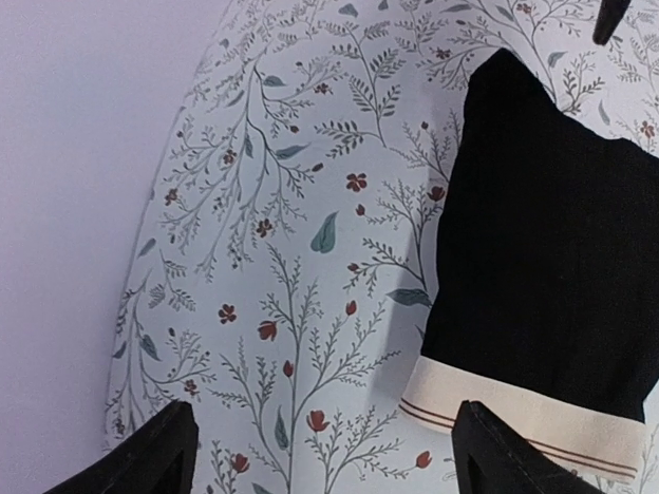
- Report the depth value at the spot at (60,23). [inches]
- Somewhere near 8.8 inches.
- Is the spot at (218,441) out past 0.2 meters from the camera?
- yes
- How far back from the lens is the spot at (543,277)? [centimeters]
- It's 18.7 centimeters away.
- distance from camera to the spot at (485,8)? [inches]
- Maybe 10.6 inches.
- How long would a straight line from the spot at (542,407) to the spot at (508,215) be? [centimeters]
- About 11.7 centimeters apart.
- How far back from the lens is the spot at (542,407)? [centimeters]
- Its depth is about 16.5 centimeters.
